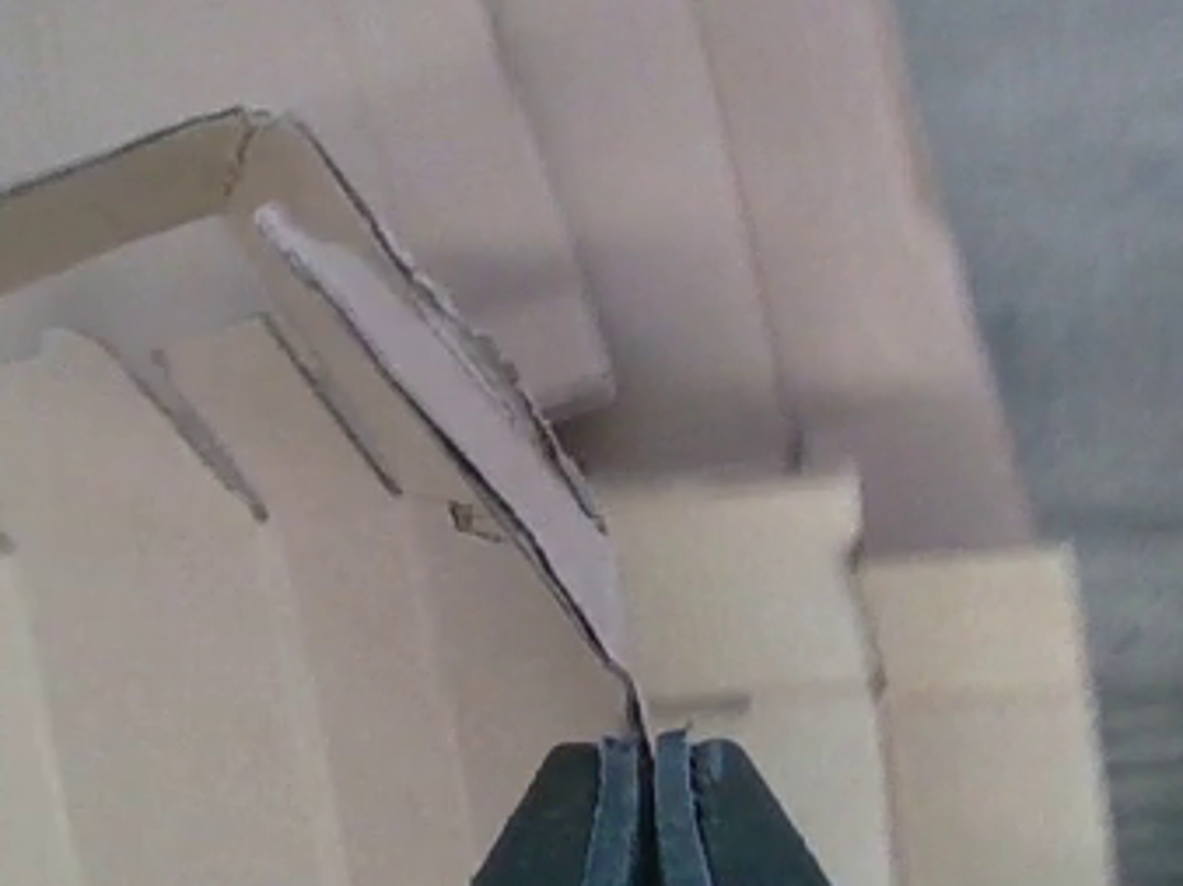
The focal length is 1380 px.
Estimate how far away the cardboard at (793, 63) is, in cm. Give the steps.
Real size: about 5.7 cm
Edge pixels: (719, 84), (894, 36)
Size in the image = sqrt((894 - 719)^2 + (84 - 36)^2) = 181 px
Depth = focal length * real size / size in the image = 1380 * 5.7 / 181 = 43.5 cm
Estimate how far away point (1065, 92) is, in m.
0.451
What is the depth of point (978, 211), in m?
0.436
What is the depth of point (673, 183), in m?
0.430
